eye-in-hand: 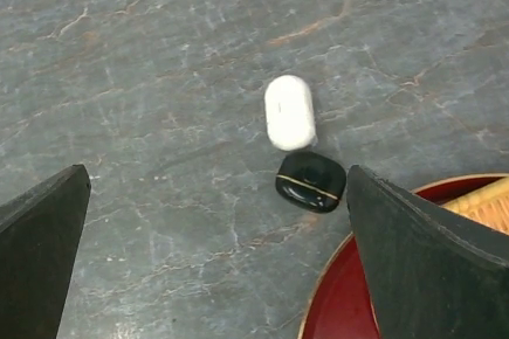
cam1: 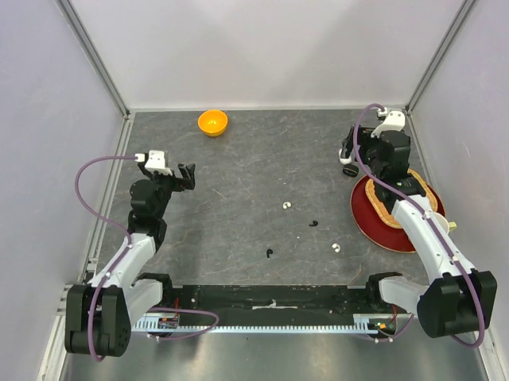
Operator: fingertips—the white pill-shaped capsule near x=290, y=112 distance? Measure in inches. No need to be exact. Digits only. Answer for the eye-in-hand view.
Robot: 9
